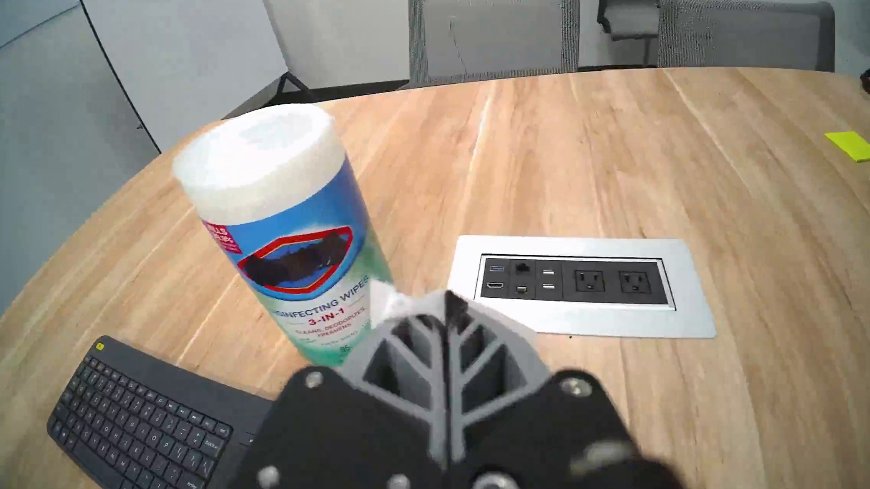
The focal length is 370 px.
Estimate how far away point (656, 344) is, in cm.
29.9
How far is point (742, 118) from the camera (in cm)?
54.9
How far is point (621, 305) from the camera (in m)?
0.33
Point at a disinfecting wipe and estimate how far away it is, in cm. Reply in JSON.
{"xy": [268, 178], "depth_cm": 20.2}
